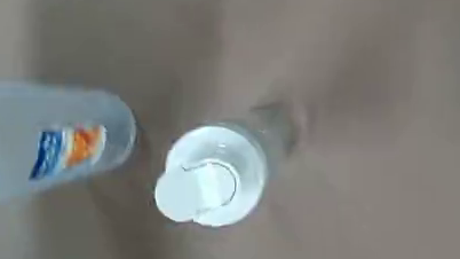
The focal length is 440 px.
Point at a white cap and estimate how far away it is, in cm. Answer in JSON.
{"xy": [212, 183], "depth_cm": 23.2}
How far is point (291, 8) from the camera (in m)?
0.469
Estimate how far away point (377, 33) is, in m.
0.461
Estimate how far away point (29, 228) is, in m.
0.530
